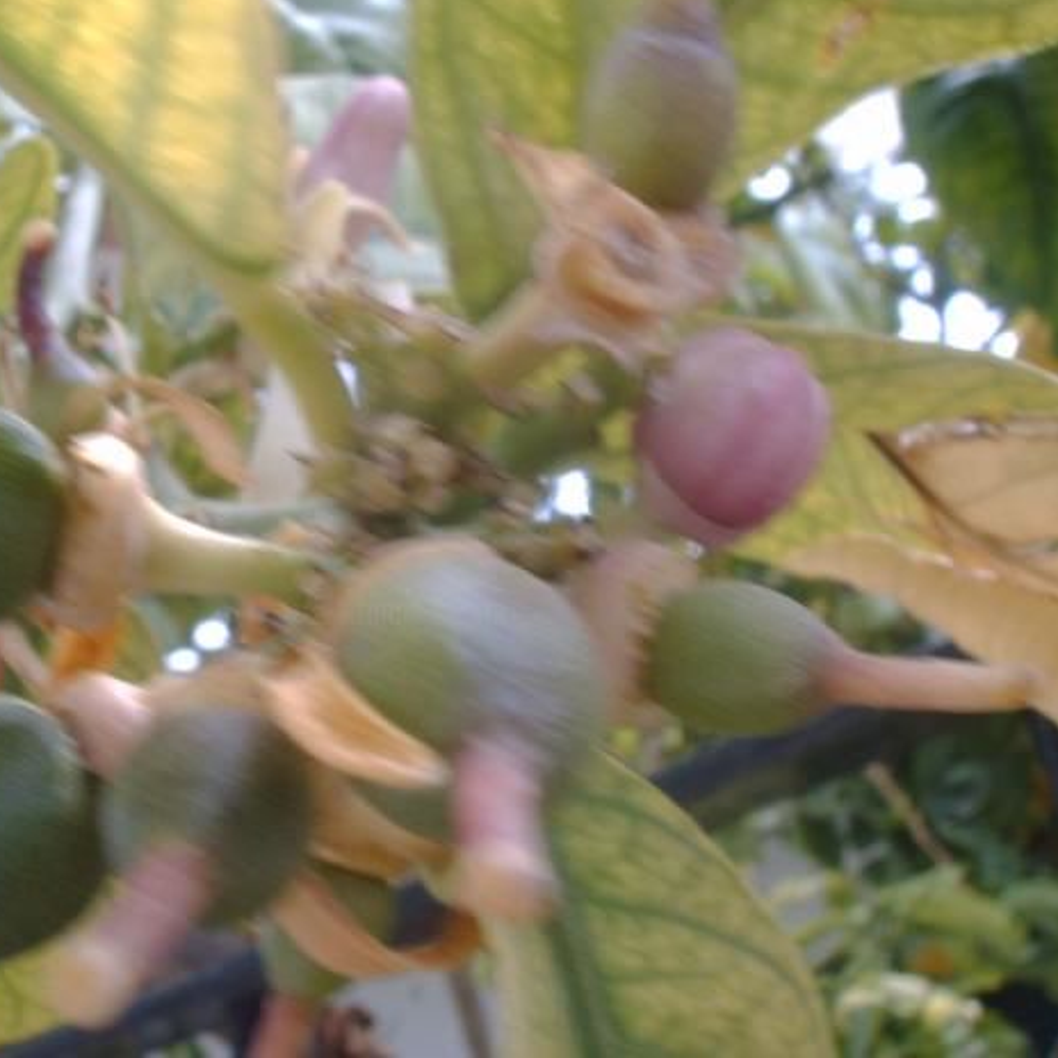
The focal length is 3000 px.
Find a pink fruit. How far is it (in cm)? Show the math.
Position in the image: (728, 434)
Edge pixels: (678, 532), (774, 345)
Span in pixels = sqrt((774 - 678)^2 + (532 - 345)^2) = 210 px
Actual span ≈ 1.1 cm
Depth = focal length * actual span / span in pixels = 3000 * 1.1 / 210 = 15.7 cm
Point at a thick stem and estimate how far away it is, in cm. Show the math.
Position in the image: (922, 682)
Edge pixels: (815, 676), (1034, 692)
Span in pixels = sqrt((1034 - 815)^2 + (692 - 676)^2) = 220 px
Actual span ≈ 1.1 cm
Depth = focal length * actual span / span in pixels = 3000 * 1.1 / 220 = 15.0 cm
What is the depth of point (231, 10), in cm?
15.6
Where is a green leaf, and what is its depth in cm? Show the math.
Position in the image: (892, 409)
Edge pixels: (737, 546), (1020, 363)
Span in pixels = sqrt((1020 - 737)^2 + (546 - 363)^2) = 337 px
Actual span ≈ 2.1 cm
Depth = focal length * actual span / span in pixels = 3000 * 2.1 / 337 = 18.7 cm
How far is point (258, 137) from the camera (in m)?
0.161
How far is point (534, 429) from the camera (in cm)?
17.1
